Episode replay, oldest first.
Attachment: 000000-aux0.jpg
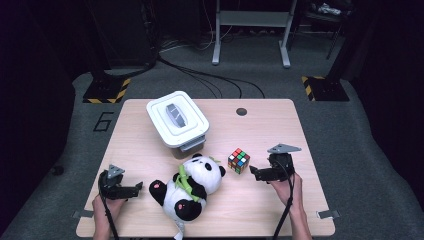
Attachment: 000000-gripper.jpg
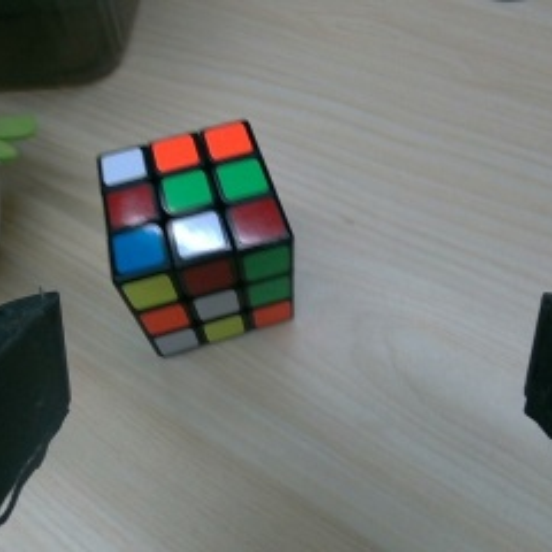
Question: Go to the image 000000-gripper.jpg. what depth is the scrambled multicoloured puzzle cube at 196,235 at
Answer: 15.2 centimeters

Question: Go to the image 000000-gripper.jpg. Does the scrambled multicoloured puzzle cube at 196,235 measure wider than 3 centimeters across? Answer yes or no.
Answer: yes

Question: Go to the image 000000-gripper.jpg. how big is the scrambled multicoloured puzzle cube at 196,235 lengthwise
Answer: 7.7 centimeters

